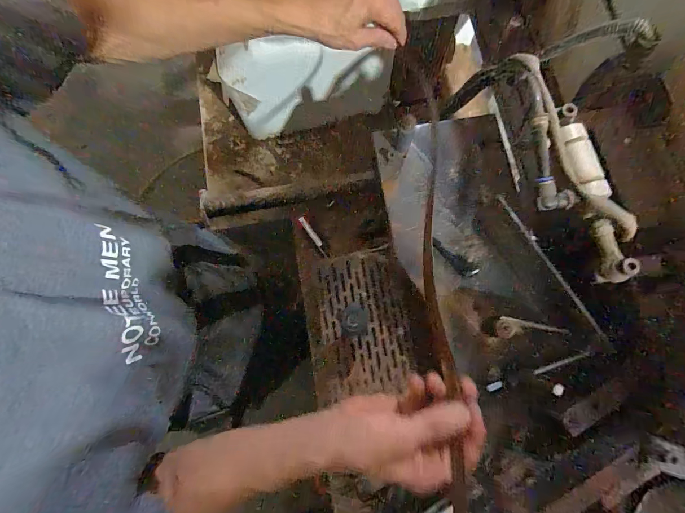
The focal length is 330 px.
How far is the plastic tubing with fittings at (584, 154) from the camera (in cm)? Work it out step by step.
Opposite edges: (514, 55), (634, 276)
Physical span: about 25.6 cm
Span in the image = sqrt((634 - 514)^2 + (276 - 55)^2) = 251 px
Depth = focal length * physical span / span in the image = 330 * 25.6 / 251 = 33.7 cm
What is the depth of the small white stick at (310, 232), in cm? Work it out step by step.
Opposite edges: (299, 216), (321, 246)
Physical span: about 8.6 cm
Span in the image = sqrt((321 - 299)^2 + (246 - 216)^2) = 37 px
Depth = focal length * physical span / span in the image = 330 * 8.6 / 37 = 76.7 cm
